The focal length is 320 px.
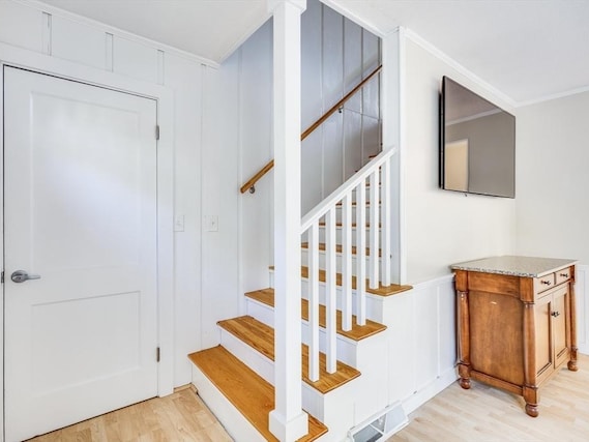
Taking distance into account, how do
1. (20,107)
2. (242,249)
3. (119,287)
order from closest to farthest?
1. (20,107)
2. (119,287)
3. (242,249)

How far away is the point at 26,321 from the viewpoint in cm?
168

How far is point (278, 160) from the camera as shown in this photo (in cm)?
138

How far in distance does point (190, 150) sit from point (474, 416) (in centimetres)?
247

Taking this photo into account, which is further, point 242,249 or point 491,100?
point 491,100

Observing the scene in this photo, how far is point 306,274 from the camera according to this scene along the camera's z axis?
2346mm

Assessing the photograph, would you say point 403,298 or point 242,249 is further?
point 242,249

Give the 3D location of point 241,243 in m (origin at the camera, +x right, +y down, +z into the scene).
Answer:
(-0.40, 0.17, 2.42)

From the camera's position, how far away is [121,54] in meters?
1.92

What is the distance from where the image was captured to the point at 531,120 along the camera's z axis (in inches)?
122

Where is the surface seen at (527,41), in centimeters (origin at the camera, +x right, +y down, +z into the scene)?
(151, -116, 205)

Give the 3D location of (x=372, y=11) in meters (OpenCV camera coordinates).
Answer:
(0.43, -1.16, 1.77)

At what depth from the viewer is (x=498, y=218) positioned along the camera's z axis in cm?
295

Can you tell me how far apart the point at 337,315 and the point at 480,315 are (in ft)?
3.46

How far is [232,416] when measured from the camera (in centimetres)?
168

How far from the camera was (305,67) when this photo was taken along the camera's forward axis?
315cm

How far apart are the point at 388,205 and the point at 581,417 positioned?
1.72m

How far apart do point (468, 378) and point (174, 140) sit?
2.62 metres

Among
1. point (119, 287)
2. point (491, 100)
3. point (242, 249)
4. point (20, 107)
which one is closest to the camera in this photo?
point (20, 107)

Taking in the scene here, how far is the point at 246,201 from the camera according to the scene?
2.44m

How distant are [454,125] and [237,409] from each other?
7.33 feet

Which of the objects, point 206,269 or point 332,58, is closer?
point 206,269

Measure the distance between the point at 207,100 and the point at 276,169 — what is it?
3.91 ft
